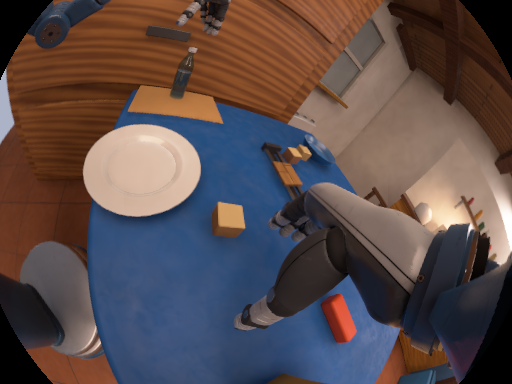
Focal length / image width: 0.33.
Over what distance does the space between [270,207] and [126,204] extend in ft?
1.10

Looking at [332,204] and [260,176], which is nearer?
[332,204]

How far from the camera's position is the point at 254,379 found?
0.515ft

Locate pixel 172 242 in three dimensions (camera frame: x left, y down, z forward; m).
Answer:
(0.147, 0.089, 0.262)

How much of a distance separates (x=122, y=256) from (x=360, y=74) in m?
2.79

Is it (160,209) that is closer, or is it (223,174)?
(160,209)

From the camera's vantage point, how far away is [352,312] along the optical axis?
1.104 feet

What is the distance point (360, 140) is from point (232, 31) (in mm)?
3353

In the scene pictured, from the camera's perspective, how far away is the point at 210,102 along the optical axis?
649 millimetres

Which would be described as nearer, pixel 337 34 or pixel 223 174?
pixel 223 174

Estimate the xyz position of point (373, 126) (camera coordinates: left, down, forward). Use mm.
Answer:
(-2385, -1330, 2656)

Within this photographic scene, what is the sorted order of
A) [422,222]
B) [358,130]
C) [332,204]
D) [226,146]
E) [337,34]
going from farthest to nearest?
[358,130], [422,222], [337,34], [226,146], [332,204]

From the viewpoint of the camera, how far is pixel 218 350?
0.18 metres

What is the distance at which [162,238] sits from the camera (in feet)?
0.84

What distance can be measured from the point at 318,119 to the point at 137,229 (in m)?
2.62

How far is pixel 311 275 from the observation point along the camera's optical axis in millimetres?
90

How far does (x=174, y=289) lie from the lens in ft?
0.70

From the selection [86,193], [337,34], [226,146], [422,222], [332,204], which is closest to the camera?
[332,204]

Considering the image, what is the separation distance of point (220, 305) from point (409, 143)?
357.6cm

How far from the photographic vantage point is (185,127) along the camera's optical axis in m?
0.47

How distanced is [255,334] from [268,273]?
129mm

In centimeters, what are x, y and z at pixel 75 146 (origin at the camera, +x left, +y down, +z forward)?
(108.5, -27.4, 56.1)

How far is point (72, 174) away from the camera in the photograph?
66.7cm
